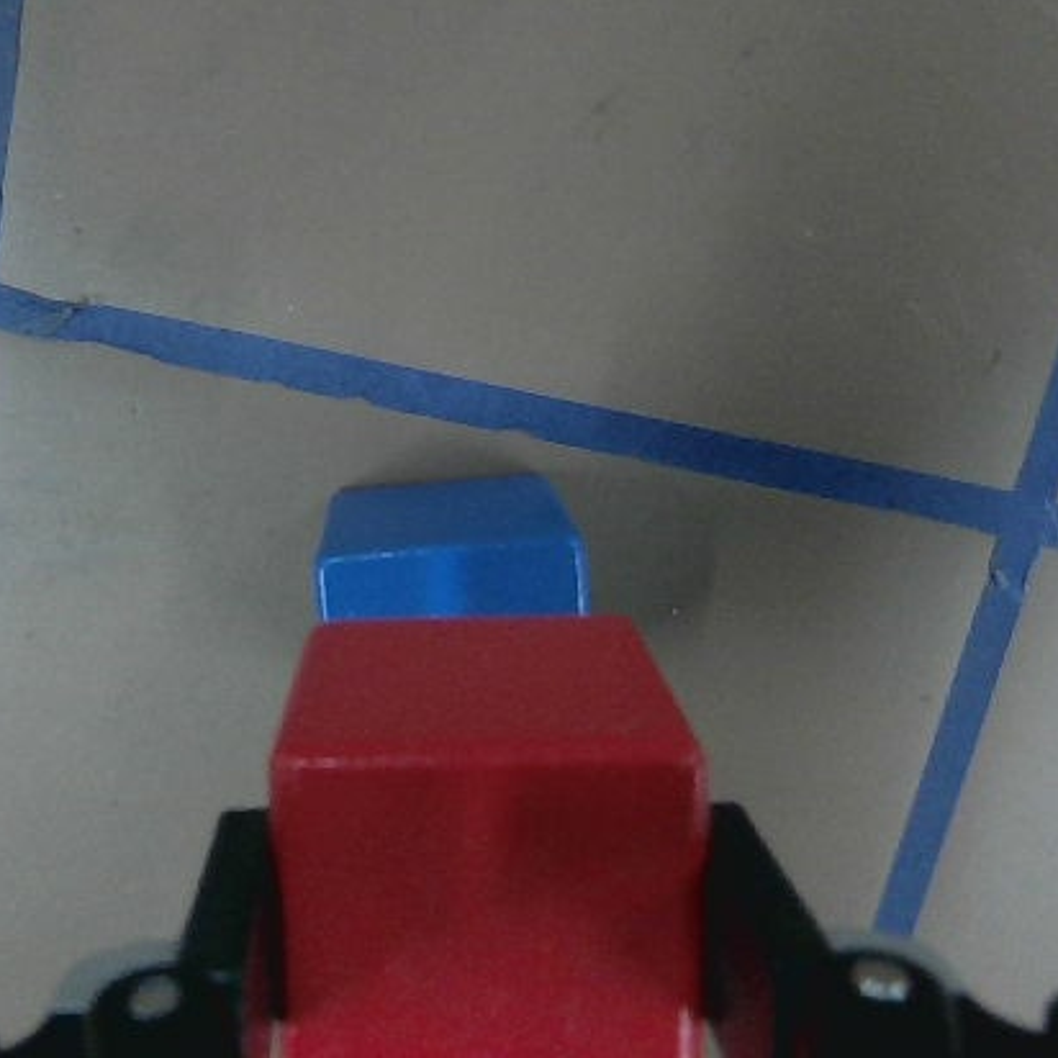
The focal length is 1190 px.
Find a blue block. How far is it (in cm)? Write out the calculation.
Position in the image: (450, 545)
Opposite edges: (320, 550), (582, 544)
Size in the image = sqrt((582 - 320)^2 + (550 - 544)^2) = 262 px
Actual size ≈ 4.8 cm
Distance from the camera = focal length * actual size / size in the image = 1190 * 4.8 / 262 = 21.8 cm
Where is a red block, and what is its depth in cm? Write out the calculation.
Position in the image: (491, 812)
Opposite edges: (273, 837), (704, 837)
Size in the image = 704 - 273 = 431 px
Actual size ≈ 4.9 cm
Distance from the camera = focal length * actual size / size in the image = 1190 * 4.9 / 431 = 13.5 cm
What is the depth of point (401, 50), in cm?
24.4
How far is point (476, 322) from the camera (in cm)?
25.5
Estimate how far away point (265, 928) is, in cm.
13.5
